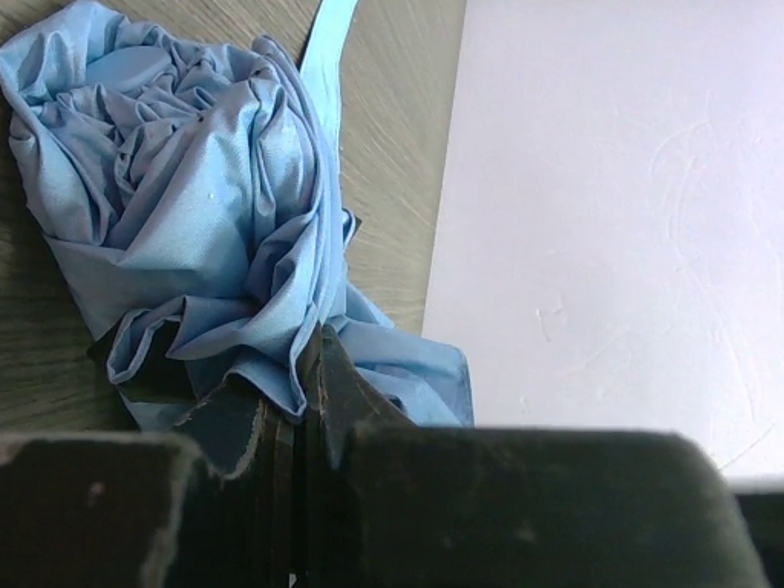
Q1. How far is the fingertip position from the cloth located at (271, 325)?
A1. 4.7cm

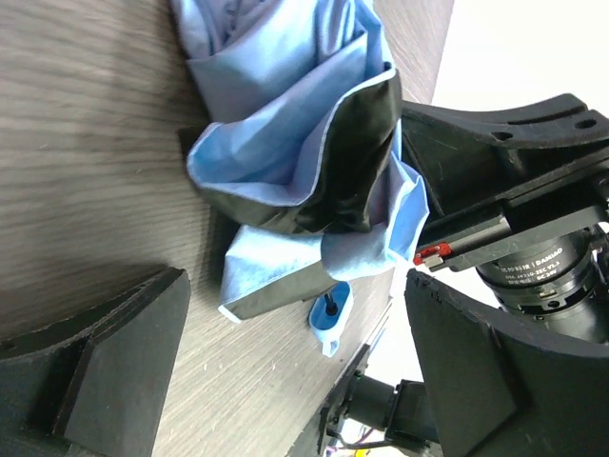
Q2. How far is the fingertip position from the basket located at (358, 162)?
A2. 5.1cm

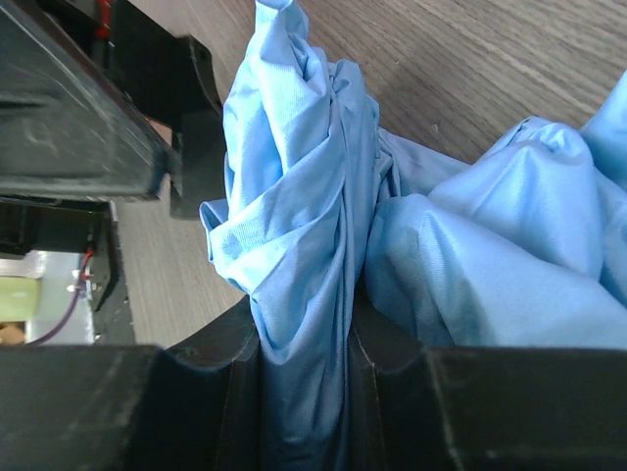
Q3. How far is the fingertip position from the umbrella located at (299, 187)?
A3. 6.5cm

